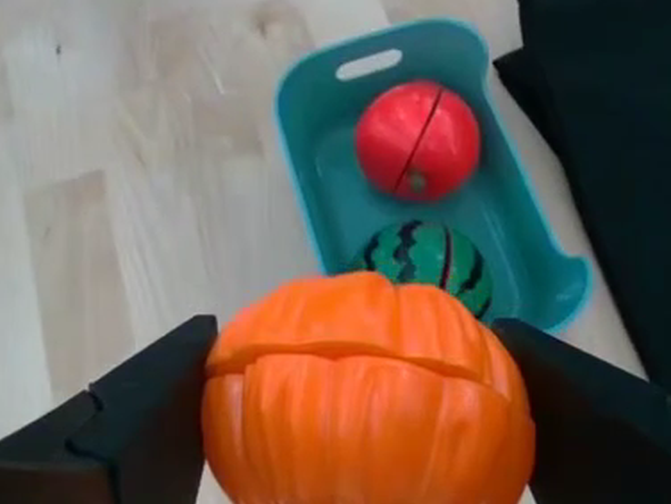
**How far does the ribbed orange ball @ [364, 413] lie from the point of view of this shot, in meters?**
0.074 meters

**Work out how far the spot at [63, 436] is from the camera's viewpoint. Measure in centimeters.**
6.2 centimeters

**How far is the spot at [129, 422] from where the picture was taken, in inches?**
2.6 inches

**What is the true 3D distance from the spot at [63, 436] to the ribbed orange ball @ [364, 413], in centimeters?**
3.6 centimeters

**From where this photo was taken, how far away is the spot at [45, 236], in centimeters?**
31.4 centimeters

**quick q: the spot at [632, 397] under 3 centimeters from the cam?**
no

